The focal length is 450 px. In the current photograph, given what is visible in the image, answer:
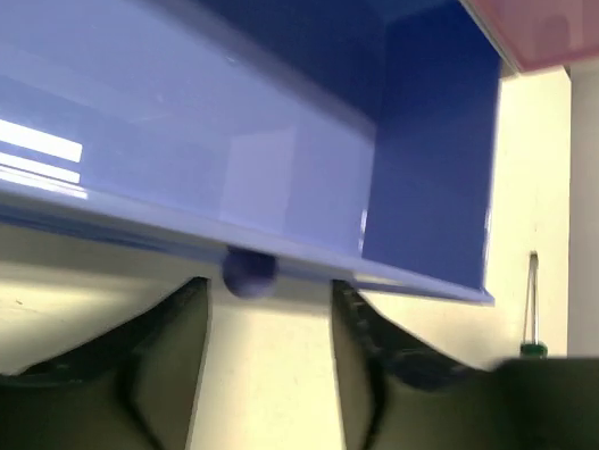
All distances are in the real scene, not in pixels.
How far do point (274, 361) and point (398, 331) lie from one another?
119 mm

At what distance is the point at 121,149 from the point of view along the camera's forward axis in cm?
15.4

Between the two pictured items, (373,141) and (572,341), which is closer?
(373,141)

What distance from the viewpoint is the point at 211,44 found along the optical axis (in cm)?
18.5

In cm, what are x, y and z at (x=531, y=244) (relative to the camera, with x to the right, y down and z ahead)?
(26.1, 2.3, 50.7)

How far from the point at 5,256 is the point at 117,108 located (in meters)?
0.061

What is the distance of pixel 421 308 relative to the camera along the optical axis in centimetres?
30.9

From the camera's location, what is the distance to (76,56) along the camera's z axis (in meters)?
0.144

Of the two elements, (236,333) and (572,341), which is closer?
(236,333)

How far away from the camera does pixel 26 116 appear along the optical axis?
132mm

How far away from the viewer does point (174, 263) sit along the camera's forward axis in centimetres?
16.8

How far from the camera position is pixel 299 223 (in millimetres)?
221

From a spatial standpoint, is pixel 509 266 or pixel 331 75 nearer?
pixel 331 75

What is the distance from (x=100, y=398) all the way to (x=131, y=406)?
0.58 inches

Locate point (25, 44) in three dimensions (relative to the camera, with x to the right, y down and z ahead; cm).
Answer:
(-8.3, -5.5, 13.3)

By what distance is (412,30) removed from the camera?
257 mm
